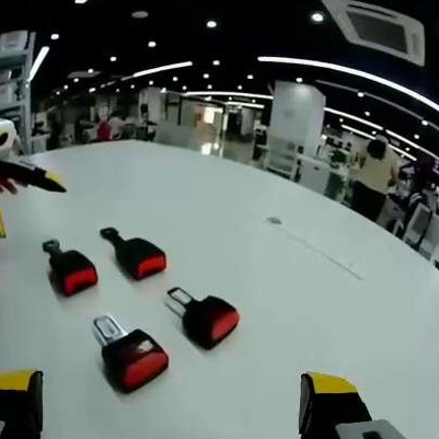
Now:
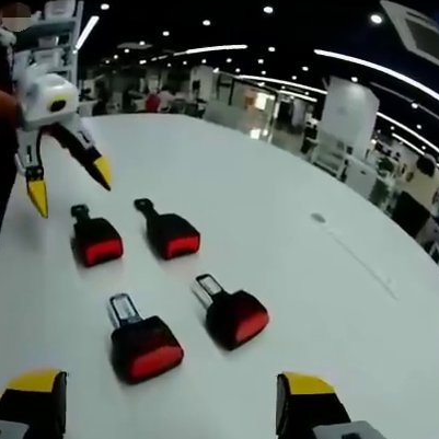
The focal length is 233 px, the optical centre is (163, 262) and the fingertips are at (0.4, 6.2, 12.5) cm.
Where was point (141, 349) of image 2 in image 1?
[130, 360]
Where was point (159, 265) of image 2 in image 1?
[132, 286]
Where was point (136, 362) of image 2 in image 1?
[128, 372]
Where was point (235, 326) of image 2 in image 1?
[210, 328]
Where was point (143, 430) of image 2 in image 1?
[145, 432]
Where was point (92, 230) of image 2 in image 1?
[66, 262]
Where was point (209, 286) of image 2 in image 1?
[180, 297]
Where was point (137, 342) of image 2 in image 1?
[125, 354]
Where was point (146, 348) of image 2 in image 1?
[134, 359]
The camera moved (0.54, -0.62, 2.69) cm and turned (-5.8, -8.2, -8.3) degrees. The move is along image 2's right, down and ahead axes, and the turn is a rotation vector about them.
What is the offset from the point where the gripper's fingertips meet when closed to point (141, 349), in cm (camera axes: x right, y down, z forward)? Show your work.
In image 1: (130, 360)
Lens distortion: too large to triangulate
Depth ≈ 17.2 cm
Right of the camera ≈ -1.8 cm
Down from the camera ≈ 6.8 cm
From the fingertips = (right, down, depth) − fingertips = (-1.8, 6.8, 17.2) − (0.4, 6.2, 12.5) = (-2.2, 0.6, 4.7) cm
Between the fingers? no
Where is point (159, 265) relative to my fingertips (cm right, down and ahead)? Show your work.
In image 1: (132, 286)
Lens distortion: small
Corrected for the turn = (132, 286) rotated by (5.8, 8.2, 8.3) degrees = (164, 260)
Disparity in x = 164 − 159 = 5 px, too small to triangulate
Depth ≈ 28.5 cm
Right of the camera = (x − centre x) × depth ÷ focal length = (159 − 163) × 28.5 ÷ 233 = -0.5 cm
Down from the camera = (y − centre y) × depth ÷ focal length = (265 − 262) × 28.5 ÷ 233 = 0.4 cm
From the fingertips = (right, down, depth) − fingertips = (-0.5, 0.4, 28.5) − (0.4, 6.2, 12.5) = (-0.9, -5.8, 16.0) cm
Between the fingers? no
